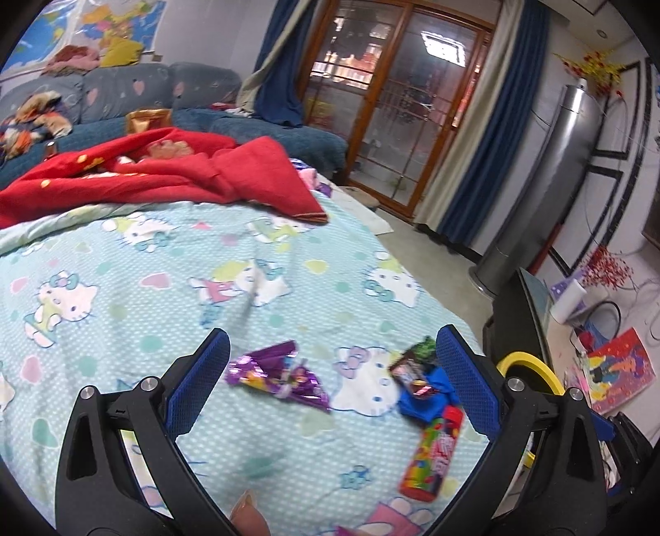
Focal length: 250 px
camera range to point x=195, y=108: 188 cm.
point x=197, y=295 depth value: 23 cm.
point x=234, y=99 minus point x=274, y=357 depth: 205 cm.
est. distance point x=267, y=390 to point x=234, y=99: 297 cm.
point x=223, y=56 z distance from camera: 209 cm.
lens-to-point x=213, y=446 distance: 13 cm.
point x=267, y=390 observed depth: 17 cm.
